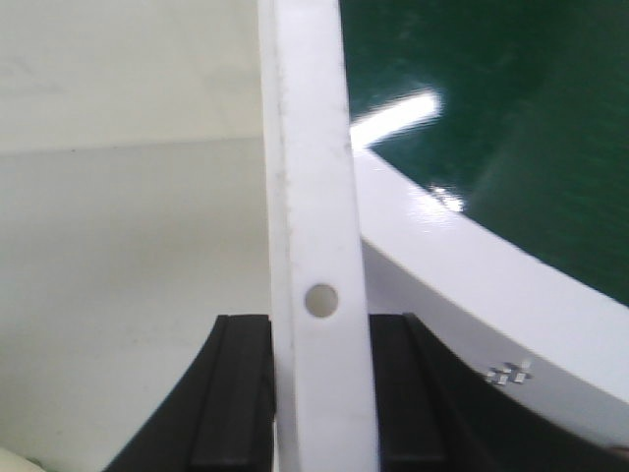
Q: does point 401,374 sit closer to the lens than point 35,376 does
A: Yep
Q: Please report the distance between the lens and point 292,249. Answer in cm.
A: In this image, the depth of point 292,249 is roughly 10 centimetres.
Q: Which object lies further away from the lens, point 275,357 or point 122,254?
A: From the camera's viewpoint, the farther of point 275,357 and point 122,254 is point 122,254.
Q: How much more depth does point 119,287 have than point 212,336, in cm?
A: Compared with point 212,336, point 119,287 is farther from the lens by 21 centimetres.
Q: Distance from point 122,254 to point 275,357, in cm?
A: The Euclidean distance from point 275,357 to point 122,254 measures 25 centimetres.
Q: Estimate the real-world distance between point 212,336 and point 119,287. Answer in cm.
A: Straight-line distance, point 212,336 to point 119,287: 23 centimetres.
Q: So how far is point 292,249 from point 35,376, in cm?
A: The segment joining point 292,249 and point 35,376 has a length of 29 centimetres.
